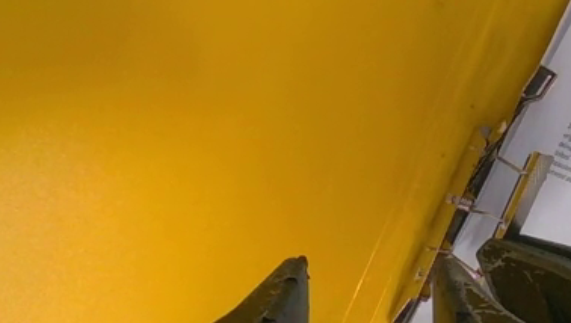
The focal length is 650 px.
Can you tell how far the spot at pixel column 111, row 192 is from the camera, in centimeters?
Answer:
22.2
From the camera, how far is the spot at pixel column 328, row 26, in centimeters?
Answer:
22.4
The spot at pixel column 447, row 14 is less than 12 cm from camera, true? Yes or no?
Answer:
No.
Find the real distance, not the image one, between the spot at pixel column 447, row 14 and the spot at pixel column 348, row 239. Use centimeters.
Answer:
9.6
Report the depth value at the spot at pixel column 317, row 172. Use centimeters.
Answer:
24.4
